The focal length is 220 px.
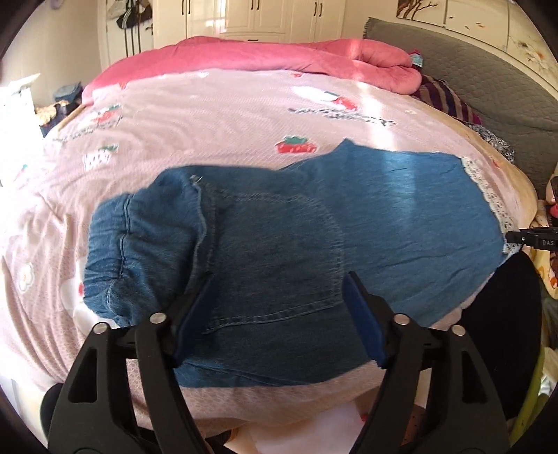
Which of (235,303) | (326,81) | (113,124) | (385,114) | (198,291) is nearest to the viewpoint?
(198,291)

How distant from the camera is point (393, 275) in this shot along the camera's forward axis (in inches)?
5.91

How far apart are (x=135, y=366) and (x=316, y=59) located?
890 millimetres

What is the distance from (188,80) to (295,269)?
1.998 feet

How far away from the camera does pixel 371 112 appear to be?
427 mm

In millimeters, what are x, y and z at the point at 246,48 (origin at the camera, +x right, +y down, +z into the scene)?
(-114, -605, 557)

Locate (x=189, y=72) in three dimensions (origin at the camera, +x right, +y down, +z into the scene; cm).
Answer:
(-29.0, -49.0, 52.8)

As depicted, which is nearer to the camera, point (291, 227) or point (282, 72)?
point (291, 227)

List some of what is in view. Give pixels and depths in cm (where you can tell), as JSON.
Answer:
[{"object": "grey headboard", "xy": [488, 77]}, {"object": "rolled pink quilt", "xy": [314, 59], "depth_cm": 60.6}, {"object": "pink bedspread", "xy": [209, 115], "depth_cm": 32.6}, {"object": "striped cloth", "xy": [446, 101]}]

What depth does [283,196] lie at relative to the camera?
178 mm

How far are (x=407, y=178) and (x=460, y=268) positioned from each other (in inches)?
4.97

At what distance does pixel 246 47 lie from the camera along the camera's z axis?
1.829ft

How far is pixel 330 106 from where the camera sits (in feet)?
1.324

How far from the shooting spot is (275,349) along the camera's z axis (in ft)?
0.348

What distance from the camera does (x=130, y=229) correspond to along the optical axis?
106 millimetres

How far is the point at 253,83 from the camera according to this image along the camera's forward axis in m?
0.462

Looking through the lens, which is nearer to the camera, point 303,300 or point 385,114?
point 303,300

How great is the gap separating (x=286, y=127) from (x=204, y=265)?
0.272m
